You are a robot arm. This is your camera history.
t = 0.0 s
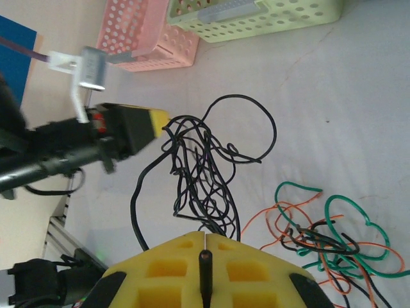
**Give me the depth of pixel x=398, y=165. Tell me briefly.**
Depth: 21.5 centimeters.

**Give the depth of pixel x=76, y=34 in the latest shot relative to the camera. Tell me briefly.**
72.5 centimeters or so.

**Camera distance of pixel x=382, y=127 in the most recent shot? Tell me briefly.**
About 22.7 centimeters from the camera.

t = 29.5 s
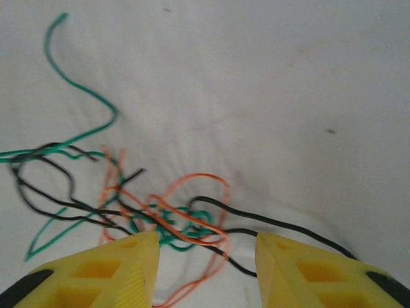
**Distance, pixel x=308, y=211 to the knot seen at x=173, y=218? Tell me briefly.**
Around 8.6 centimeters.

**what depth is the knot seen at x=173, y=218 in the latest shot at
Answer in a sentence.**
It's 17.1 centimeters away.

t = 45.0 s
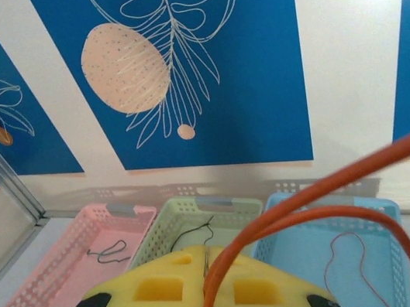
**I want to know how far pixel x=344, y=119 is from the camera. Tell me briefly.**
Somewhere near 48.9 centimeters.

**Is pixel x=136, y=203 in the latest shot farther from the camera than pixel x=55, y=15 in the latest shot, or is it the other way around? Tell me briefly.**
Probably pixel x=136, y=203 in the latest shot.

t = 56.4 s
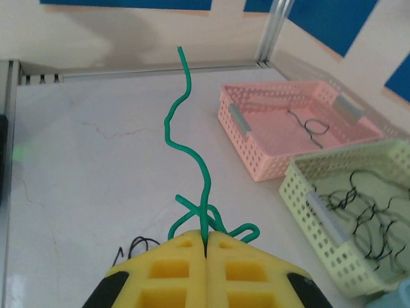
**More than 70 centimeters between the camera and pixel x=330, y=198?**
No.

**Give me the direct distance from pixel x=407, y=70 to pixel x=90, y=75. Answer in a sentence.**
My estimate is 72.5 centimeters.

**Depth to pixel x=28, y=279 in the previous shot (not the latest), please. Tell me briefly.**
Estimated at 58.3 centimeters.

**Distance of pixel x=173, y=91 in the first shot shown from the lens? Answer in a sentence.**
I'd estimate 43.9 centimeters.

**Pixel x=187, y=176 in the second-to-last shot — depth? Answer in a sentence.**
That's 67.0 centimeters.

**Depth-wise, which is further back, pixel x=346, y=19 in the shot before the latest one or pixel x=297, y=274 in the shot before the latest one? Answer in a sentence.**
I think pixel x=297, y=274 in the shot before the latest one.

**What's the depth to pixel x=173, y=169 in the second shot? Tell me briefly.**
17.0 centimeters, roughly.

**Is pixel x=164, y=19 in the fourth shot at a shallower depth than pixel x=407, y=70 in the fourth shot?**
No.

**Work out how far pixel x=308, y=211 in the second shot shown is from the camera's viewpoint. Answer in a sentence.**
It's about 13.5 centimeters away.

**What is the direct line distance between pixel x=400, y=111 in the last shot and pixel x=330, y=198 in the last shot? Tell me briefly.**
Estimated: 26.7 centimeters.

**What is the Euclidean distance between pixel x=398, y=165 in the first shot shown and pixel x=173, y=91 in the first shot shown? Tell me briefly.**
Estimated: 33.7 centimeters.

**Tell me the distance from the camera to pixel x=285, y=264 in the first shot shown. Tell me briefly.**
Approximately 6.8 centimeters.

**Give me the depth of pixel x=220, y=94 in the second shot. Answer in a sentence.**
It's 15.2 centimeters away.

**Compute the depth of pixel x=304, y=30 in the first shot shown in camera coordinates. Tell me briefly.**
Maybe 29.3 centimeters.

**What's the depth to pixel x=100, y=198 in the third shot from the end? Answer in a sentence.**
I'd say 19.9 centimeters.

